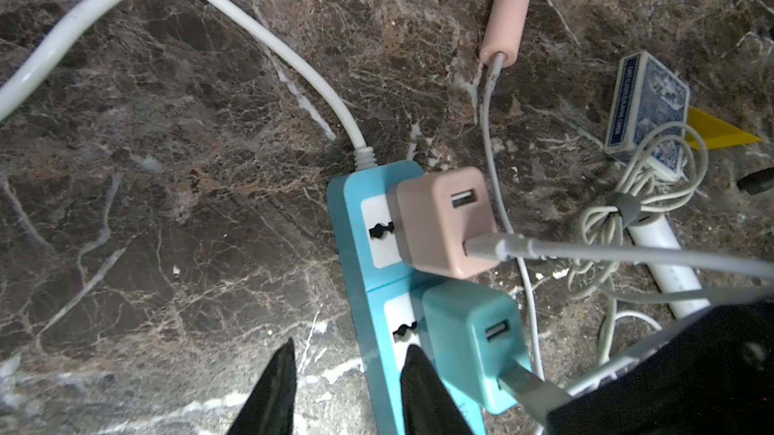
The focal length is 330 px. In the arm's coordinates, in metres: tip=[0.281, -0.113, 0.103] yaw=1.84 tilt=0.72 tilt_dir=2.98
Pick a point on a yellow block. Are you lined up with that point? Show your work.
Yellow block: at (722, 135)
Going straight down, the gripper lands at: (287, 301)
Offset right in the picture: about 0.369 m
Offset up in the picture: about 0.110 m
Picture right, in the arm's axes = (cos(yaw), sin(yaw)) = (cos(1.84), sin(1.84)) = (-0.266, 0.964)
Picture up, in the arm's axes = (-sin(yaw), cos(yaw)) = (-0.964, -0.266)
Move = offset right * picture right + offset up * picture up = 0.369 * (-0.266, 0.964) + 0.110 * (-0.964, -0.266) = (-0.204, 0.326) m
New position = tip + move = (0.281, -0.113) + (-0.204, 0.326) = (0.077, 0.213) m
Distance to move = sqrt((-0.204)^2 + 0.326^2) = 0.385 m
Lined up (within 0.02 m)? 0.385 >= 0.02, so no
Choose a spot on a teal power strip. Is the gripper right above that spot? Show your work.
Teal power strip: at (382, 281)
Going straight down, the gripper lands at: (287, 301)
Offset right in the picture: about 0.042 m
Offset up in the picture: about 0.011 m
Picture right, in the arm's axes = (cos(yaw), sin(yaw)) = (cos(1.84), sin(1.84)) = (-0.266, 0.964)
Picture up, in the arm's axes = (-sin(yaw), cos(yaw)) = (-0.964, -0.266)
Move = offset right * picture right + offset up * picture up = 0.042 * (-0.266, 0.964) + 0.011 * (-0.964, -0.266) = (-0.022, 0.038) m
New position = tip + move = (0.281, -0.113) + (-0.022, 0.038) = (0.259, -0.075) m
Distance to move = sqrt((-0.022)^2 + 0.038^2) = 0.044 m
Lined up (within 0.02 m)? 0.044 >= 0.02, so no
